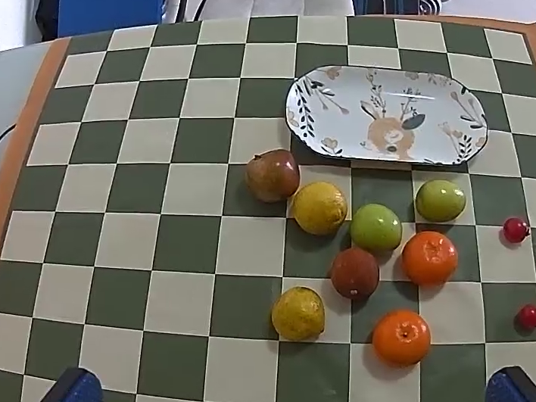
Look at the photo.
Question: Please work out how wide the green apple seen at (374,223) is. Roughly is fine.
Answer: 58 mm, roughly.

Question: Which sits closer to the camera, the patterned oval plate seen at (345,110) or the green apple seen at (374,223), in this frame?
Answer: Pretty sure it's the green apple.

